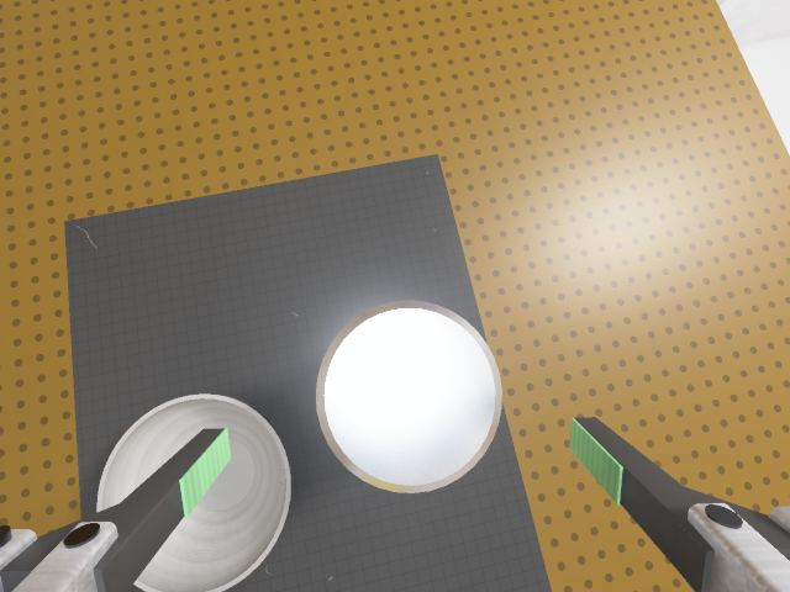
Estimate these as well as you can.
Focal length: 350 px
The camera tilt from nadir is 10 deg.
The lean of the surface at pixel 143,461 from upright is 44 deg.
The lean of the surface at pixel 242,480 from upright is 90 deg.
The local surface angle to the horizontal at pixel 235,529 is 34 deg.
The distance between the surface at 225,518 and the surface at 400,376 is 17 cm.
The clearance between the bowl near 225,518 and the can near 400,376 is 4 cm.
